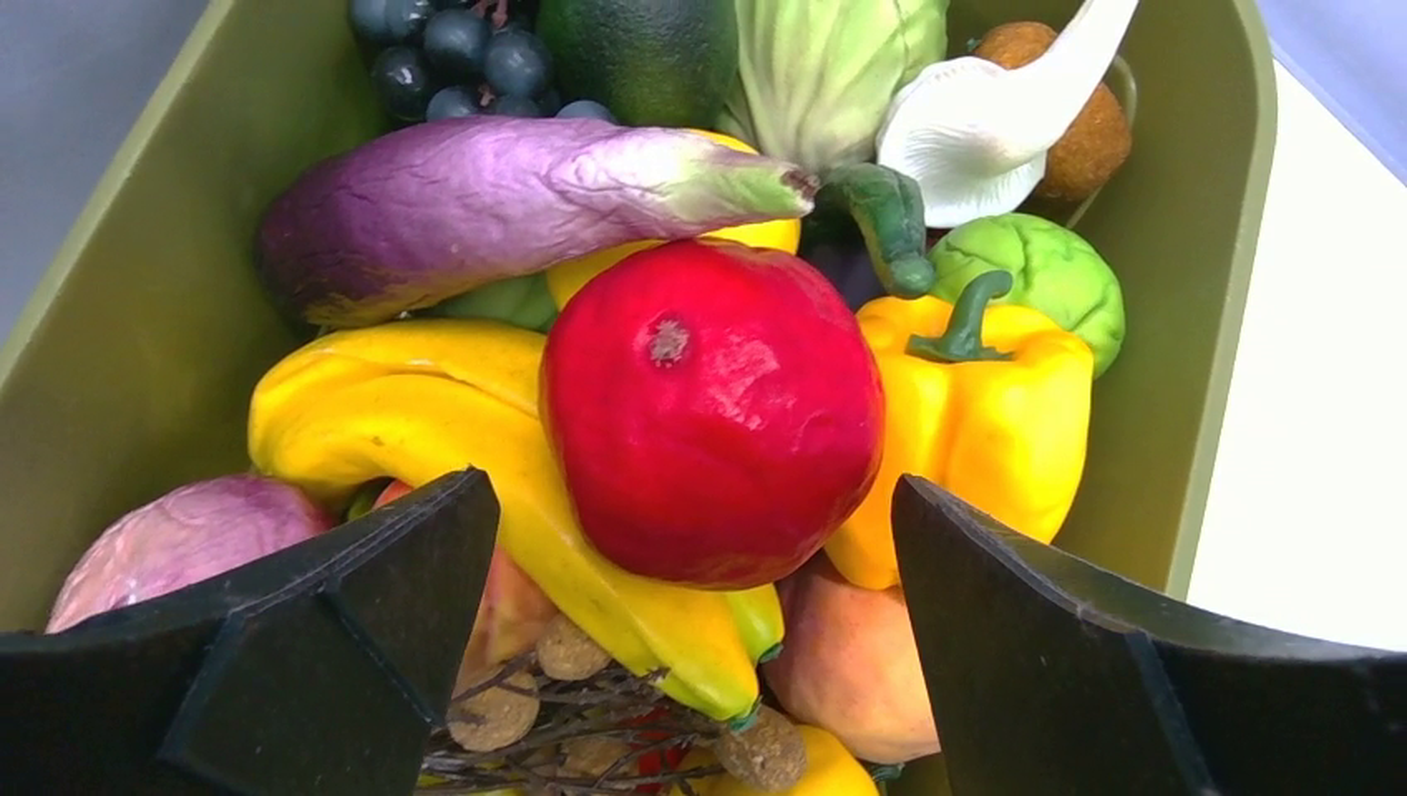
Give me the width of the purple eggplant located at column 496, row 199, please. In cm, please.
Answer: 3.0 centimetres.
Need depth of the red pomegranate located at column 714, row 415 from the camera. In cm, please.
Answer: 12.0 centimetres.
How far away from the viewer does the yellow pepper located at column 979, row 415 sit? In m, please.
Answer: 0.163 metres.
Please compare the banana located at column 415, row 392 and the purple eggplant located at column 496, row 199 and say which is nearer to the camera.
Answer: The purple eggplant.
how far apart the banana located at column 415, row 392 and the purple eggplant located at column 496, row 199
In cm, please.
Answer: 6.5 centimetres.
